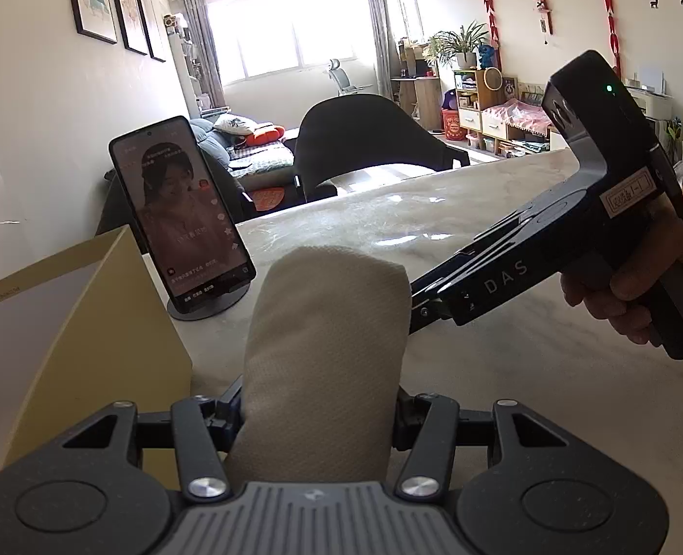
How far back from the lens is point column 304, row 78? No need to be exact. 4.48 meters
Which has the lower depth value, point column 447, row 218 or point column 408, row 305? Point column 408, row 305
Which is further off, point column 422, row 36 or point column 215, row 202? Point column 422, row 36
